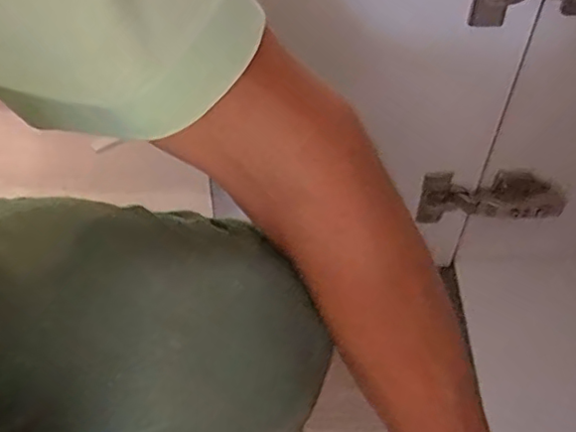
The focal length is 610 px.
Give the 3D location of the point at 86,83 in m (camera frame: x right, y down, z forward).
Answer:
(-0.071, -0.047, 0.216)

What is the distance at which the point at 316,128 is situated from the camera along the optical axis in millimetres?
247

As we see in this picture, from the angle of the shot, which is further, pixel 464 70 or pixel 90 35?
pixel 464 70

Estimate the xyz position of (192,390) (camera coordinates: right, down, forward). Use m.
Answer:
(-0.038, 0.069, 0.243)

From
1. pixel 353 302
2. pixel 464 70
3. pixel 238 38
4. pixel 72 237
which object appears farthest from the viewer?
pixel 464 70

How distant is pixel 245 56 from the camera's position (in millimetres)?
238

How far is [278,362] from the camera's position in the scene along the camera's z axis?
26.0cm

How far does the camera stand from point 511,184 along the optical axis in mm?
537

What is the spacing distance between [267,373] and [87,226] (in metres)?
0.11

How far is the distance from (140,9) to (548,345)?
0.50m

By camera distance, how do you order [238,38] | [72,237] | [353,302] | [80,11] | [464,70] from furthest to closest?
[464,70]
[72,237]
[353,302]
[238,38]
[80,11]

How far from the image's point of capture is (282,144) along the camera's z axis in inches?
9.55

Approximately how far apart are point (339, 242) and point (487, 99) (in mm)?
273

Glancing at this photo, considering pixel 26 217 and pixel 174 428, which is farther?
pixel 26 217

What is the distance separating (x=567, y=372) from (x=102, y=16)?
51.7 centimetres

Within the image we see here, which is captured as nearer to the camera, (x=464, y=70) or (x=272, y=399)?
(x=272, y=399)

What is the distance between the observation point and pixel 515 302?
1.908 feet

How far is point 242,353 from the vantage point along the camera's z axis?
25.6cm

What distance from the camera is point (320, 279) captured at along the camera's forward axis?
266 mm

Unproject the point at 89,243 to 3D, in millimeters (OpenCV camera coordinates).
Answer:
(-92, 13, 284)

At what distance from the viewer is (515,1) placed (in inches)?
15.95

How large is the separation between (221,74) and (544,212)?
1.278 feet

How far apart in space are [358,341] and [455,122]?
304 mm
